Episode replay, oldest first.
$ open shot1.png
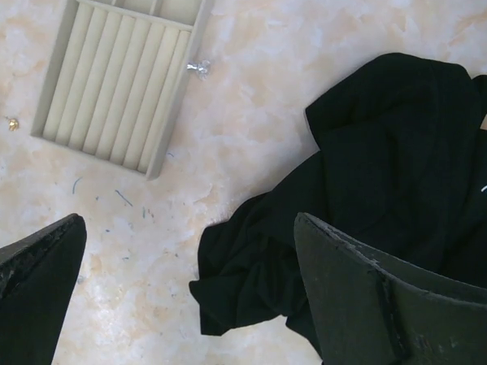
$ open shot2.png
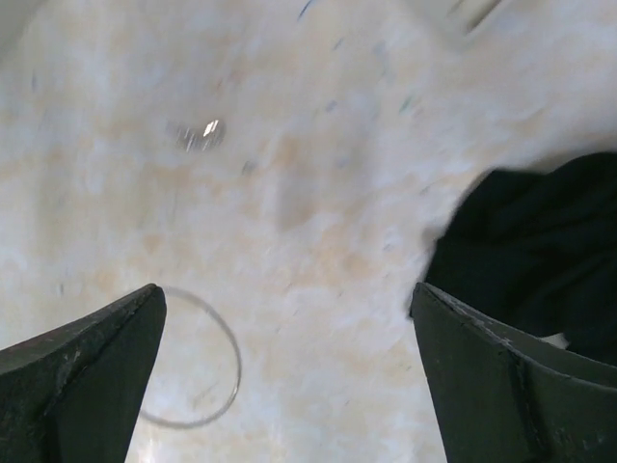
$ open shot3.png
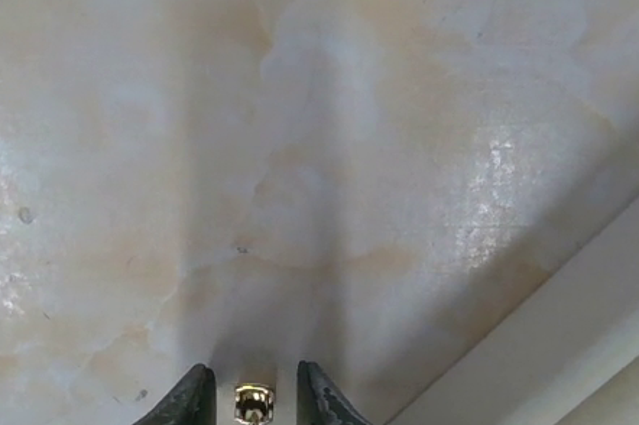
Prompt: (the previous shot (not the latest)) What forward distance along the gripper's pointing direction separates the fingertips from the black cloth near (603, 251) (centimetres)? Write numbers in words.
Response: four centimetres

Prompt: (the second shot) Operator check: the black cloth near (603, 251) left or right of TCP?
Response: right

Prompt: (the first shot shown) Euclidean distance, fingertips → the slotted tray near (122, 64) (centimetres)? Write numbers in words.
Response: twenty-four centimetres

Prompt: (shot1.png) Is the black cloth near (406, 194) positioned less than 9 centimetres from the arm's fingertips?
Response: no

